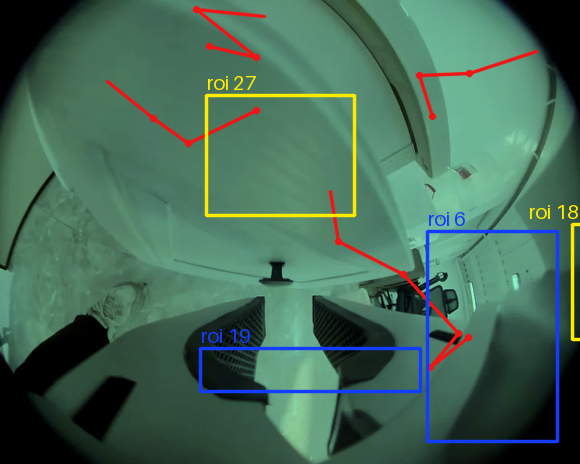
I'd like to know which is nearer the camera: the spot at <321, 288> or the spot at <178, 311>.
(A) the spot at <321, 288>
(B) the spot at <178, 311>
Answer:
B
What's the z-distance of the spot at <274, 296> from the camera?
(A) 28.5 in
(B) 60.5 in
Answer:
A
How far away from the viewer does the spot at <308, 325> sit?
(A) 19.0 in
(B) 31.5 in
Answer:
B
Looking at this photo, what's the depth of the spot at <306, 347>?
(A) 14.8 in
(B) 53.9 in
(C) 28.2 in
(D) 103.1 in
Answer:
C
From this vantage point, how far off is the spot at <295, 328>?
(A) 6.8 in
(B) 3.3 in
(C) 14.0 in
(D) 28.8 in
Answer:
D
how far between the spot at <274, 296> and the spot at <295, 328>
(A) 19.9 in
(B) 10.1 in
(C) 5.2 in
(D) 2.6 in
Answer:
B
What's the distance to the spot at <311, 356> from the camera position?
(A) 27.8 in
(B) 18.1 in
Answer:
A
